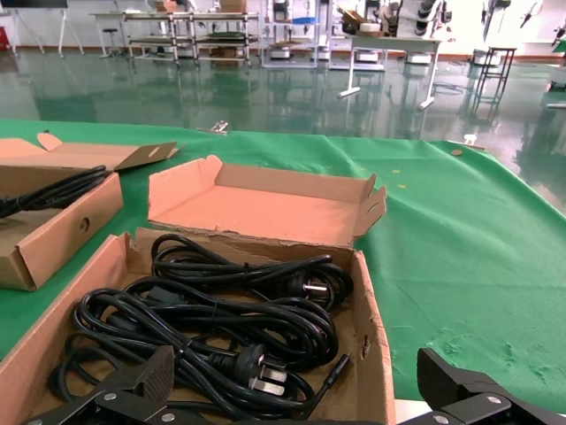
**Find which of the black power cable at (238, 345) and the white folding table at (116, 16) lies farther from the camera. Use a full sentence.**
Given the black power cable at (238, 345) and the white folding table at (116, 16), the farther one from the lens is the white folding table.

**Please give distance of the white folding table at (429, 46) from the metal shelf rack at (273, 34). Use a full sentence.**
The 3D distance between the white folding table at (429, 46) and the metal shelf rack at (273, 34) comes to 2267 mm.

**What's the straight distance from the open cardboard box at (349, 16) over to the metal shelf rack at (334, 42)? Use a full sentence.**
The Euclidean distance from the open cardboard box at (349, 16) to the metal shelf rack at (334, 42) measures 1588 mm.

